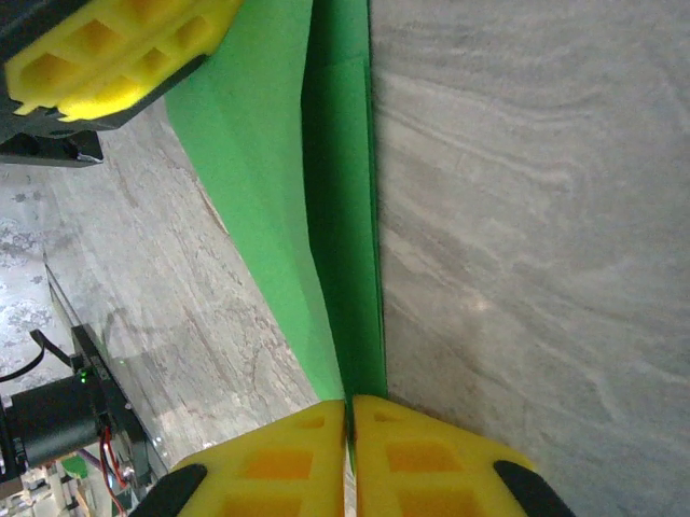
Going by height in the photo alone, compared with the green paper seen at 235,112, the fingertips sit lower.
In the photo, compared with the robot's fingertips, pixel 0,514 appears lower.
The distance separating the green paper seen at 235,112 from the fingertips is 3.2 in.
